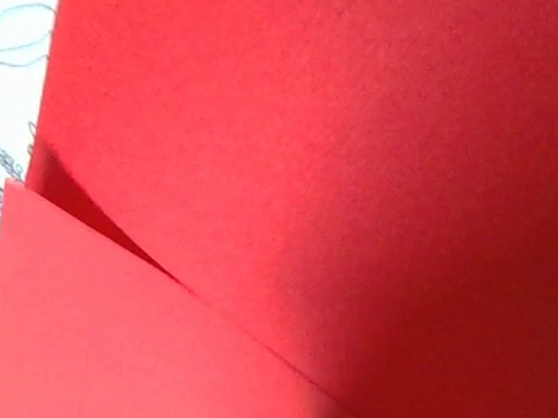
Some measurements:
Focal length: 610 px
Does the sheet at [265, 415] lie farther from the camera than the surface at [518, 270]?
=> yes
how far the surface at [409, 336] from the sheet at [265, 415]
A rough figure will do.
=> 0.03m
How much is the distance from the surface at [316, 325] to the surface at [245, 3]? A rough figure will do.
=> 0.04m
Quick one: the surface at [103, 404] or the surface at [409, 336], which is farther out from the camera?
=> the surface at [103, 404]
How far does the surface at [245, 3] lie from the point of view of this shot? A rough figure will do.
=> 0.07m
